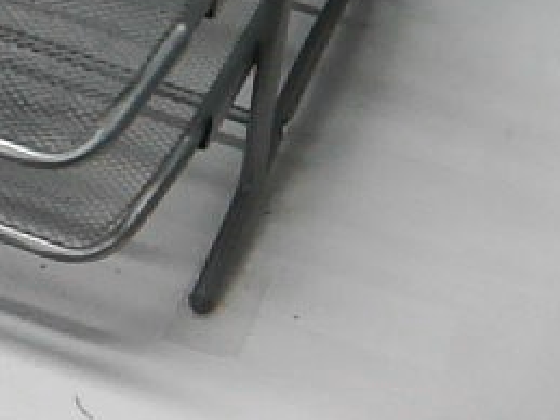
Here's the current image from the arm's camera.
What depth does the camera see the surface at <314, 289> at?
42.1 cm.

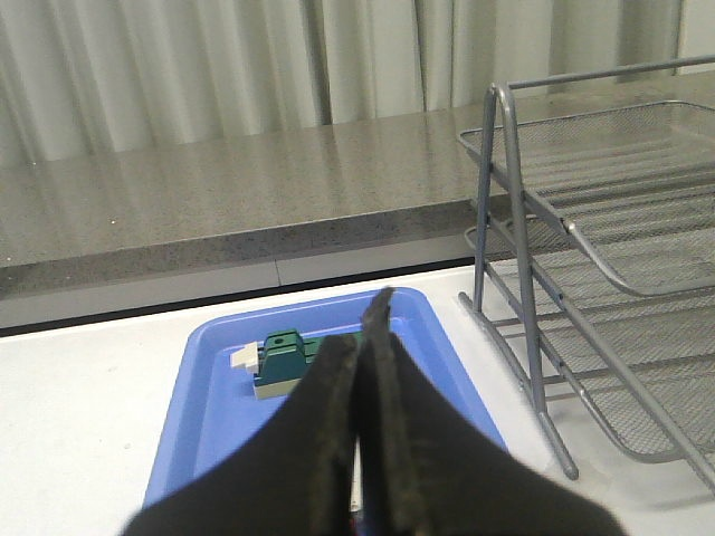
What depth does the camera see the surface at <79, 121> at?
114.6 cm.

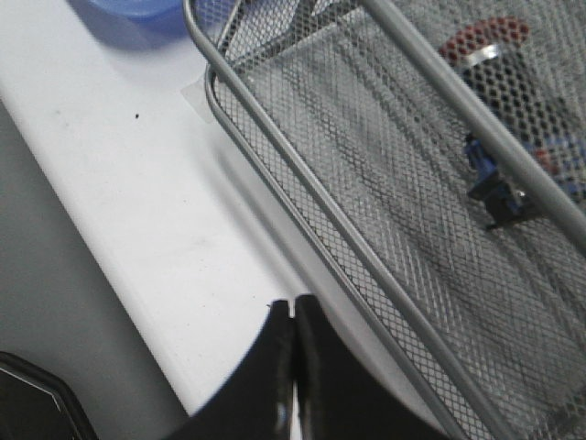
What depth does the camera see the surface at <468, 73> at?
16.8 cm.

